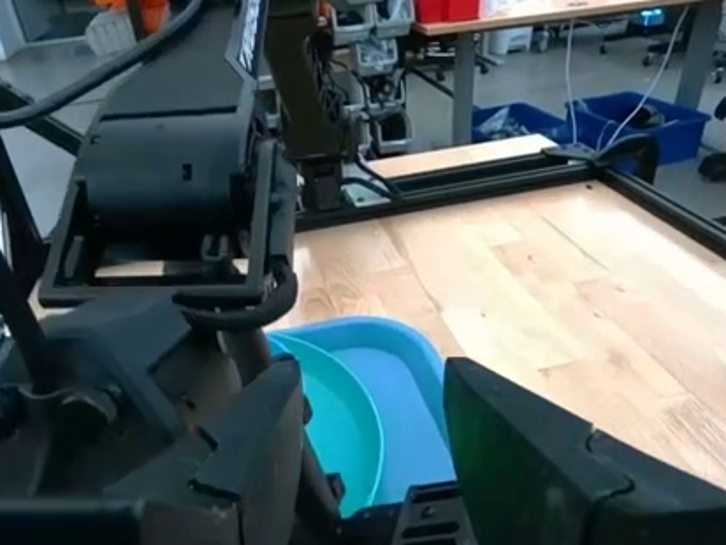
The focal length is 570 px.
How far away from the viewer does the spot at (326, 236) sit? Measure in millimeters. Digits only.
689
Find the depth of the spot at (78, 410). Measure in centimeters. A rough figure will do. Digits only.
13
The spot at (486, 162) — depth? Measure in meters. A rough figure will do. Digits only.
0.82
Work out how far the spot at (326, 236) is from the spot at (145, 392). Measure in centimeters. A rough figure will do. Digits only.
56
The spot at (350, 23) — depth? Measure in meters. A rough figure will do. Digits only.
2.15
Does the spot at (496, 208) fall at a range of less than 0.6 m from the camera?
no
